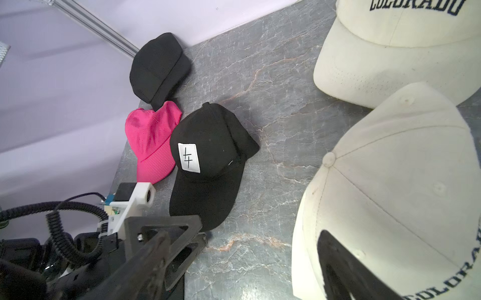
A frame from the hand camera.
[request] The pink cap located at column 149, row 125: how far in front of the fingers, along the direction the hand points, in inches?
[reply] 12.4
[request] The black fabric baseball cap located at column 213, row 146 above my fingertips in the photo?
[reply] Yes.
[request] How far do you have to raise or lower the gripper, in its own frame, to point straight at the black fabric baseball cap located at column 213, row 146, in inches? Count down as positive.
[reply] 1.4
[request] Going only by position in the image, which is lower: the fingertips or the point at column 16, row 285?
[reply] The point at column 16, row 285.
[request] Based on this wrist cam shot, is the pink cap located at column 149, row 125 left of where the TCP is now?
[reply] Yes.
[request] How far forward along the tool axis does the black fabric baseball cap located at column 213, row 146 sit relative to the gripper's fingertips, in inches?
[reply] 7.2
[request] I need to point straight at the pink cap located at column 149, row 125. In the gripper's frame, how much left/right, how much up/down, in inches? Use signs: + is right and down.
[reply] (-8.8, 2.0)
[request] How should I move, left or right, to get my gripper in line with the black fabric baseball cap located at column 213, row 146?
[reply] left
